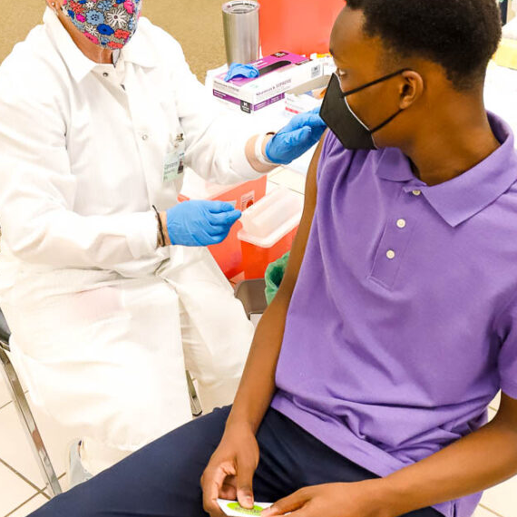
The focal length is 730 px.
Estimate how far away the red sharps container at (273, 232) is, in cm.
203.9
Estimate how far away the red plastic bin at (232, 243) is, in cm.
207.8
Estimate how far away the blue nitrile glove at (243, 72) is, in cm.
185.9
